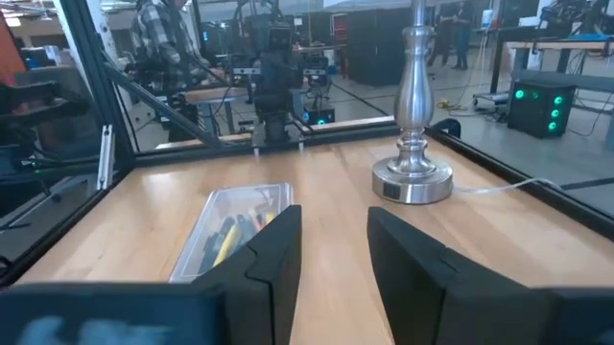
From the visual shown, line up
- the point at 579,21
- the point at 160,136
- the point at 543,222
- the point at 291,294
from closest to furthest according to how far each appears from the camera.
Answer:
the point at 291,294 < the point at 543,222 < the point at 160,136 < the point at 579,21

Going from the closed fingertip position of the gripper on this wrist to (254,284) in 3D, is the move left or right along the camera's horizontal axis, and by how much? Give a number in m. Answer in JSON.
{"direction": "left", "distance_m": 0.020}

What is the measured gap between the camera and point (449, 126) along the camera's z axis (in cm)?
72.6

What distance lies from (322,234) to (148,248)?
236 mm

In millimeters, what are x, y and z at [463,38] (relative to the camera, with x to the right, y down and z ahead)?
(2077, -1761, 4051)

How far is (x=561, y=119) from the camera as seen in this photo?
274.3 centimetres

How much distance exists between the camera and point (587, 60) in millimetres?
2927

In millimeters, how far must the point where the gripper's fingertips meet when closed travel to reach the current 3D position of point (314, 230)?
317

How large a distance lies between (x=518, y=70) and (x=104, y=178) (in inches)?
154.43

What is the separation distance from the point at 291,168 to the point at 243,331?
592mm

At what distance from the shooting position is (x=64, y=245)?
440 mm

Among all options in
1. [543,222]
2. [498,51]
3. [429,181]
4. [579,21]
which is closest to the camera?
[543,222]

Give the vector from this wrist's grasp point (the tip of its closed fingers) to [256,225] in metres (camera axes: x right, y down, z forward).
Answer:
(-0.080, 0.057, 0.328)

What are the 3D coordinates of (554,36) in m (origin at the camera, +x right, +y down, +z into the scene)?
(2.171, -1.187, 2.687)

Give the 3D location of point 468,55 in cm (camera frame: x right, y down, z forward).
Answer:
(214.9, -155.3, 406.9)

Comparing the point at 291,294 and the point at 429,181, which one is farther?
the point at 429,181

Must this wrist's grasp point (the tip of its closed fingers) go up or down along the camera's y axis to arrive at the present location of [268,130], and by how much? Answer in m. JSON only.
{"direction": "up", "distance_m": 0.117}

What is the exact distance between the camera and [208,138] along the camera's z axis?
2.395 feet

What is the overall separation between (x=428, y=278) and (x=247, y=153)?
0.70m

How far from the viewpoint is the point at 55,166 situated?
2.356 feet

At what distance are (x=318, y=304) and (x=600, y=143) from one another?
341.2 centimetres

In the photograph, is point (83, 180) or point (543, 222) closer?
point (543, 222)

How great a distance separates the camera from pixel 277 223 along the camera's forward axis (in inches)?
3.46

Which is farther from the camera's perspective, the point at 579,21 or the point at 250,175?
the point at 579,21

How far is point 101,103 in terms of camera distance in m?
0.65

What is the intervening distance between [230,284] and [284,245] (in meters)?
0.02

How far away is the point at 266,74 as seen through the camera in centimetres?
57.6
